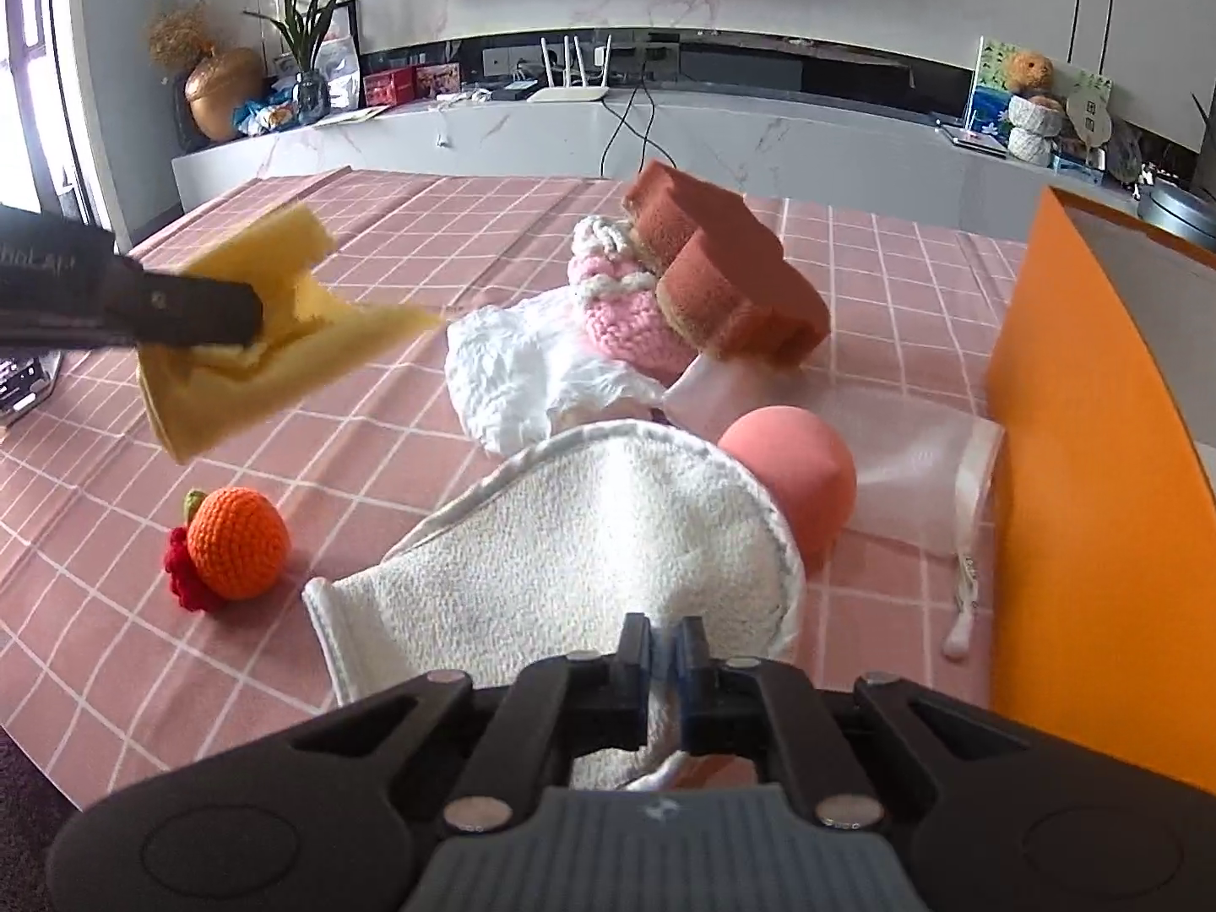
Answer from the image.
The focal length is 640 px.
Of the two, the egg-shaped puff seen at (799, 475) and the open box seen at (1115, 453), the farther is the egg-shaped puff.
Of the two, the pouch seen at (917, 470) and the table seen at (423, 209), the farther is the table.
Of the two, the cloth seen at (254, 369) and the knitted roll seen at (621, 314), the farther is the knitted roll.
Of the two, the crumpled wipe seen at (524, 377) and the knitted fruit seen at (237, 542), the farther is the crumpled wipe.
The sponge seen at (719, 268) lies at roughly 24 centimetres from the camera.
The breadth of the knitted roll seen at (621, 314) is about 4 centimetres.
